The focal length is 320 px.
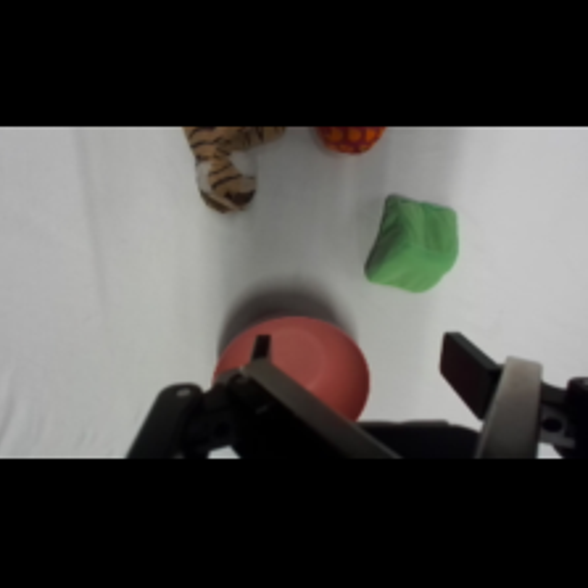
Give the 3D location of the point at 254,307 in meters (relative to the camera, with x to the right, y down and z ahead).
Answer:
(-0.047, 0.016, 0.382)

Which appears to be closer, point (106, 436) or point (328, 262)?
point (328, 262)

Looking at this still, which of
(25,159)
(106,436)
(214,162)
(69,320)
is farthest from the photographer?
(106,436)

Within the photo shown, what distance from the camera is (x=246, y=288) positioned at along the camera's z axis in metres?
0.37

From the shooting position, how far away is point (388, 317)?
40.0 centimetres

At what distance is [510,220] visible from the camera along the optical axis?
374 mm

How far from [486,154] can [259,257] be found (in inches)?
10.75

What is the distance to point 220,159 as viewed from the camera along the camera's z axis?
0.940ft

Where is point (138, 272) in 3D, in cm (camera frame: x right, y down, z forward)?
(-17.5, -2.4, 35.9)

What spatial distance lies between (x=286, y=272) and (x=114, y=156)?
0.694 ft

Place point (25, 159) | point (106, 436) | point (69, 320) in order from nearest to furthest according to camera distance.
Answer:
1. point (25, 159)
2. point (69, 320)
3. point (106, 436)

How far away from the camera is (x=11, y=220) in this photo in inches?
13.07

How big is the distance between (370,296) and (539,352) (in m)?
0.25

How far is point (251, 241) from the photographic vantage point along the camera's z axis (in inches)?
14.11

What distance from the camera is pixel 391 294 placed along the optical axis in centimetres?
39.1

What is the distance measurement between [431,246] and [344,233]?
9.3cm

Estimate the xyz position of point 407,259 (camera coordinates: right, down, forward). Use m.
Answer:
(0.119, -0.036, 0.336)

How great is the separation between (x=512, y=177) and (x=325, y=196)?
8.36 inches

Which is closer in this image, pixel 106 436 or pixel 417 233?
pixel 417 233

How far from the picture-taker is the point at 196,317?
38.0cm

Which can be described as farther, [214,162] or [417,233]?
[417,233]

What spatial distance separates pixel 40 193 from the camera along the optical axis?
327 millimetres

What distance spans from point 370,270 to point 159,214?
24.0 centimetres
